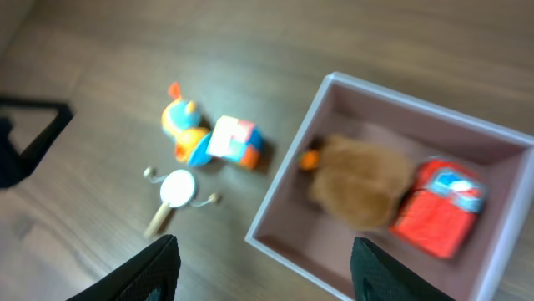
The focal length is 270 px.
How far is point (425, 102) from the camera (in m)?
0.340
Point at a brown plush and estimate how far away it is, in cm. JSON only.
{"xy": [364, 172], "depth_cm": 26.4}
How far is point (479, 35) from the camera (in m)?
0.347
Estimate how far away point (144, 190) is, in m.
0.412
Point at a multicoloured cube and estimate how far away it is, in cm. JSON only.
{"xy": [236, 142], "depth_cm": 33.9}
